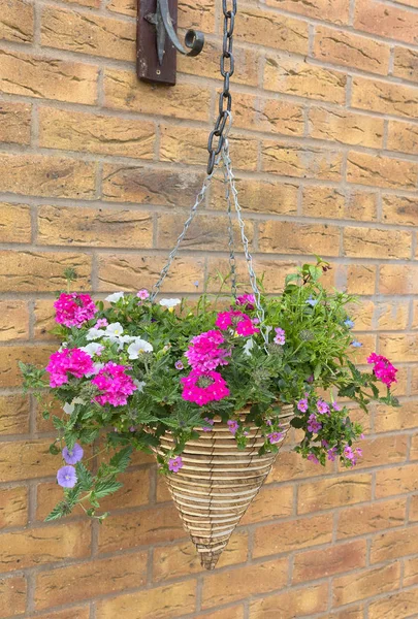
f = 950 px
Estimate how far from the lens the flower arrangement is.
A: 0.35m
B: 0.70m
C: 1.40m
C: 1.40m
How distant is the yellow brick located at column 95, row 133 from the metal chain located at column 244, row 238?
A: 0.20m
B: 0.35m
B: 0.35m
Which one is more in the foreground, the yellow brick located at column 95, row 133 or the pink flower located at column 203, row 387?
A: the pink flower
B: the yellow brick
A: the pink flower
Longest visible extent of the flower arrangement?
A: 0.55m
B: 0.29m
A: 0.55m
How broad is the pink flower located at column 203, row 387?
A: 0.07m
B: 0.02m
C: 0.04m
A: 0.07m
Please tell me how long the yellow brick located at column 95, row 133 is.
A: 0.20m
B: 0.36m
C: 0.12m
A: 0.20m
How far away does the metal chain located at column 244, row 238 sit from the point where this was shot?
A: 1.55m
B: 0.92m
A: 1.55m
